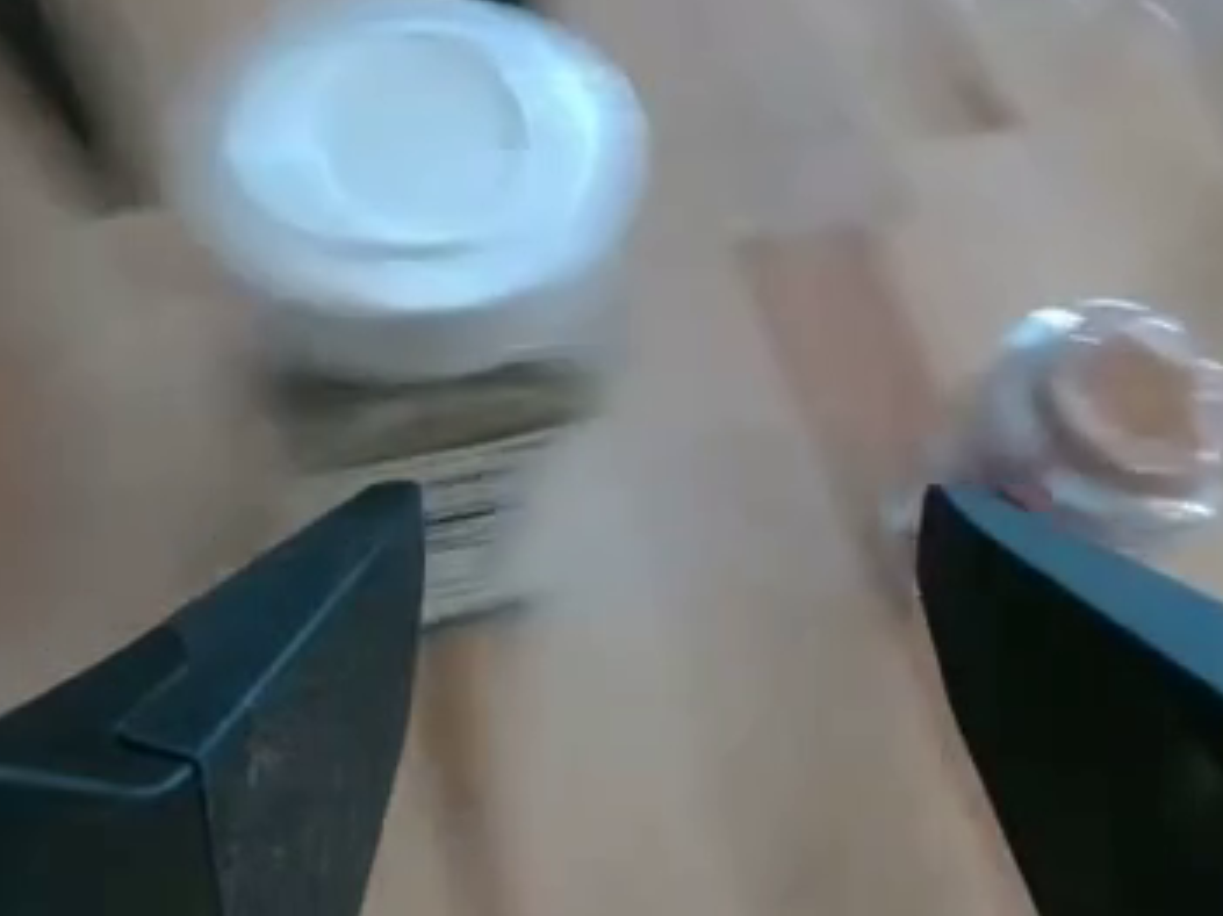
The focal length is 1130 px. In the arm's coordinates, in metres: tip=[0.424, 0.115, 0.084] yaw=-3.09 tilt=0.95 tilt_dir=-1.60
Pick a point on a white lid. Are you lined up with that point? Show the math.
White lid: pixel (416, 168)
Spot straight below the gripper: (576, 762)
Gap right in the image ~ -0.028 m
Gap up in the image ~ 0.034 m
Image right, in the arm's axes = (cos(yaw), sin(yaw)) = (cos(-3.09), sin(-3.09)) = (-0.999, -0.052)
Image up, in the arm's axes = (-sin(yaw), cos(yaw)) = (0.052, -0.999)
Move = gap right * image right + gap up * image up = -0.028 * (-0.999, -0.052) + 0.034 * (0.052, -0.999) = (0.030, -0.033) m
New position = tip + move = (0.424, 0.115) + (0.030, -0.033) = (0.454, 0.082) m
Length of the move = sqrt(0.030**2 + (-0.033)**2) = 0.045 m
Lined up (within 0.02 m)? 0.045 >= 0.02, so no
